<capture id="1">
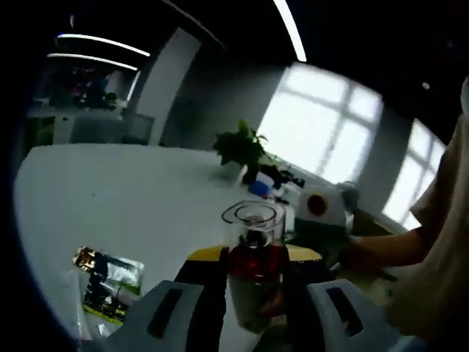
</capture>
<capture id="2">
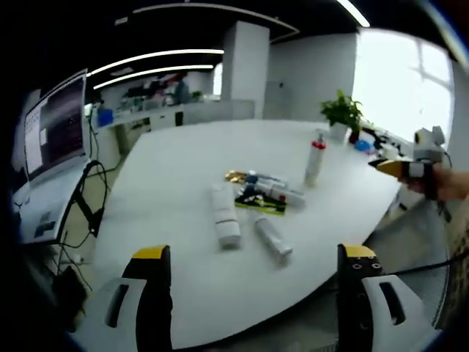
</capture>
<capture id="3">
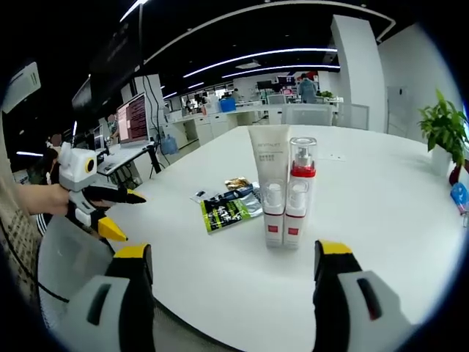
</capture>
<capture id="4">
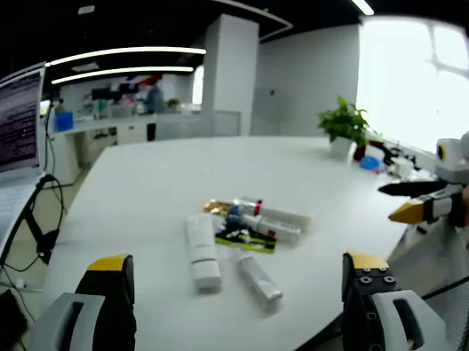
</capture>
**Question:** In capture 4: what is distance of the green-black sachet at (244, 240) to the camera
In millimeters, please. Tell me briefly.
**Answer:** I'd estimate 348 millimeters.

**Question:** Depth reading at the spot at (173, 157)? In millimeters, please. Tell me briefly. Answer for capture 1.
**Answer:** The camera is 980 millimeters from the spot at (173, 157).

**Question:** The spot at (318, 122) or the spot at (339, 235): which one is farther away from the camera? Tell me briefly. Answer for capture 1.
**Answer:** The spot at (318, 122) lies farther out.

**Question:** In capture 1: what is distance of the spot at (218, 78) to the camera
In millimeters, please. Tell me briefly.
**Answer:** Roughly 2558 millimeters from the viewpoint.

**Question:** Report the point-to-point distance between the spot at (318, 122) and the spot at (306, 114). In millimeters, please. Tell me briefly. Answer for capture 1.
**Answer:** 227 millimeters or so.

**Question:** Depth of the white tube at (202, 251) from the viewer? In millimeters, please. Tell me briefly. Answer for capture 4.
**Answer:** Depth: 279 millimeters.

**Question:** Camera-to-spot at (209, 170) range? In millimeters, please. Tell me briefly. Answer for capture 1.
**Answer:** Its depth is about 1027 millimeters.

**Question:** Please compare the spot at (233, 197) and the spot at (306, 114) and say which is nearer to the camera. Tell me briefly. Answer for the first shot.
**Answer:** It looks like the spot at (233, 197) is nearer.

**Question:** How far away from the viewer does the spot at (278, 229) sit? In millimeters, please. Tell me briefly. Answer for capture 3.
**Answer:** That's 207 millimeters.

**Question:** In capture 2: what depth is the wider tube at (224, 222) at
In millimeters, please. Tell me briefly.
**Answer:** 268 millimeters.

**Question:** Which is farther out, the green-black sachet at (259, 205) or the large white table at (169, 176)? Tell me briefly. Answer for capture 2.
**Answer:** The large white table, I'd say.

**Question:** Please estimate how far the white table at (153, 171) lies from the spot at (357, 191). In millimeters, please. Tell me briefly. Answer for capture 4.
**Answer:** roughly 759 millimeters

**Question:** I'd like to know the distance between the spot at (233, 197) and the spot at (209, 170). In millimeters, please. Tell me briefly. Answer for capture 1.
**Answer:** 343 millimeters or so.

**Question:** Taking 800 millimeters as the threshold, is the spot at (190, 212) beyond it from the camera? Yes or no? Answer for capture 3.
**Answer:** no

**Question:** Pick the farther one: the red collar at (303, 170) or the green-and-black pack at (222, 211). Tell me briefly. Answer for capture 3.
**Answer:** I'd go with the green-and-black pack.

